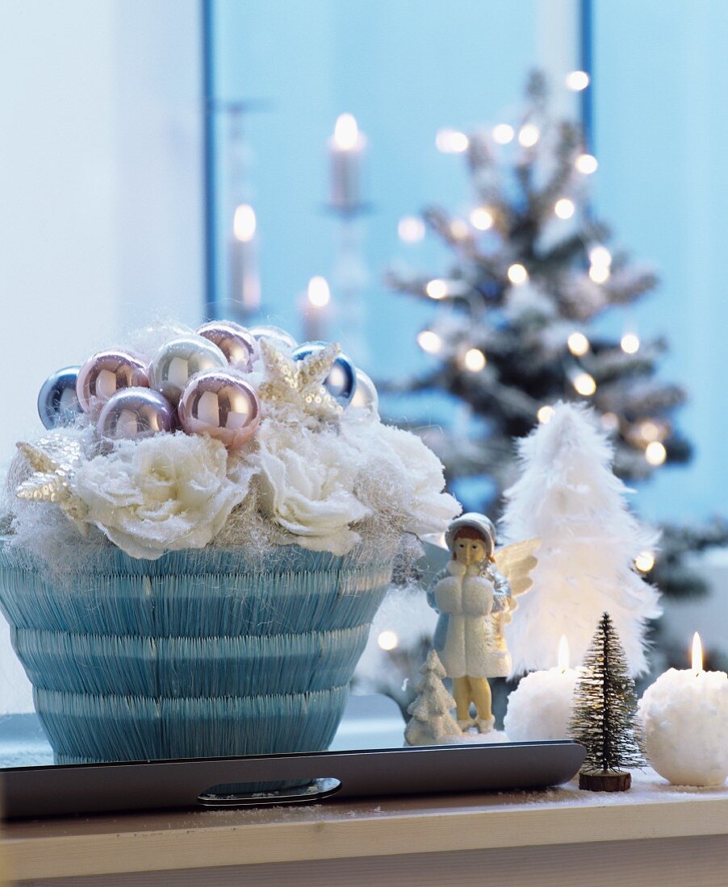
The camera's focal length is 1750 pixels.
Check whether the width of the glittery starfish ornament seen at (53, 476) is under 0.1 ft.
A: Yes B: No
B
